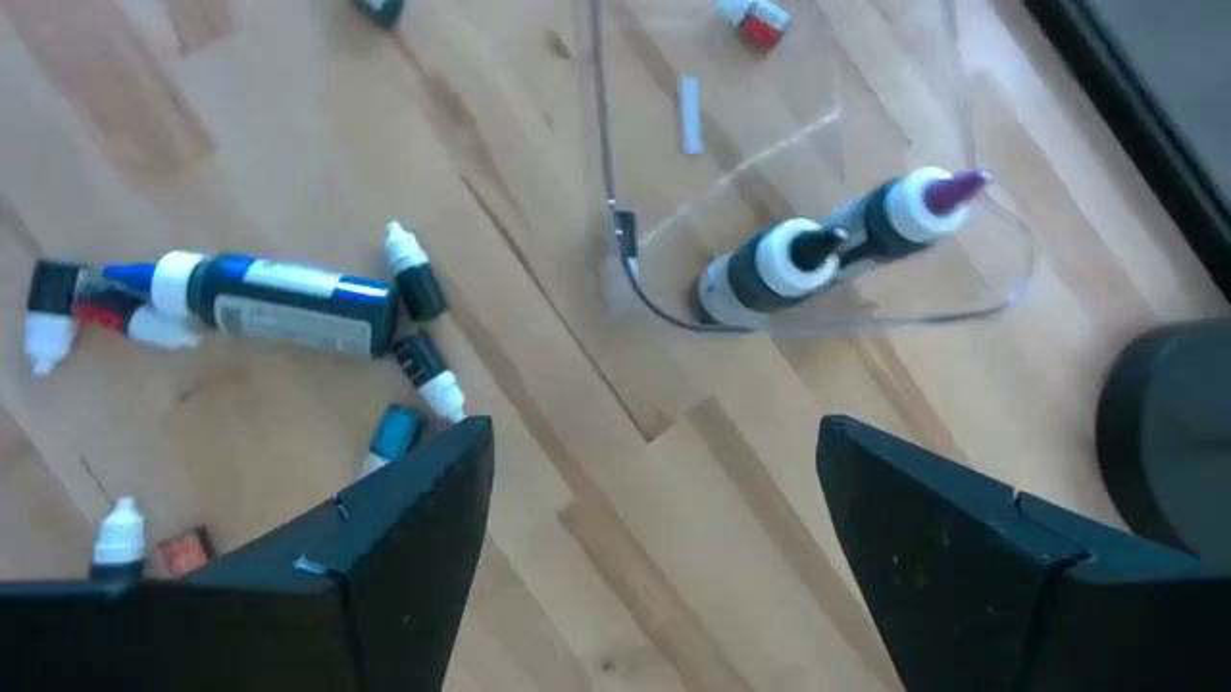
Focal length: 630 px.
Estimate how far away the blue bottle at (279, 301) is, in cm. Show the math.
Actual size ≈ 12.5 cm
Edges: (104, 272), (396, 321)
Apparent size = √((396 - 104)² + (321 - 272)²) = 296 px
Distance = focal length · actual size / apparent size = 630 · 12.5 / 296 = 26.6 cm
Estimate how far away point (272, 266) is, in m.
0.269
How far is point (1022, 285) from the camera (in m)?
0.369
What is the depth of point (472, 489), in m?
0.093
